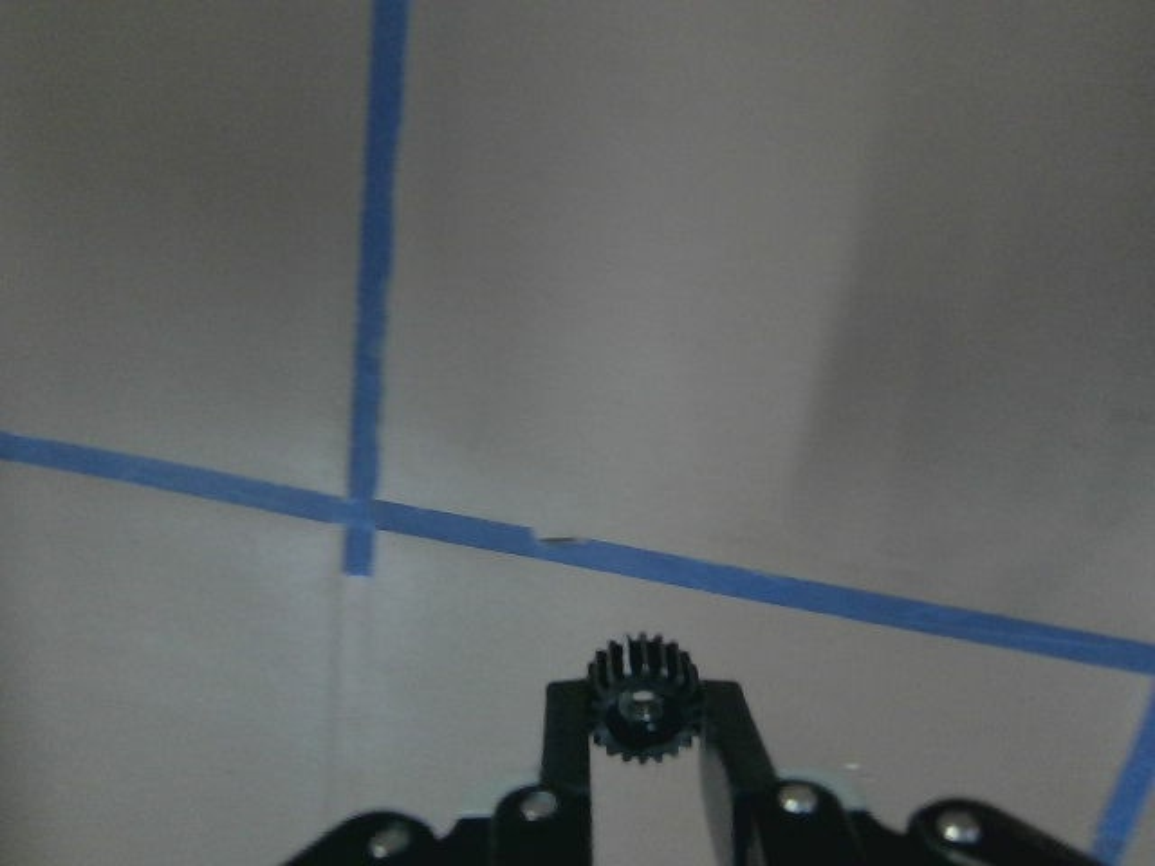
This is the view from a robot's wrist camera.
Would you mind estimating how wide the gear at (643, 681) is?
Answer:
~19 millimetres
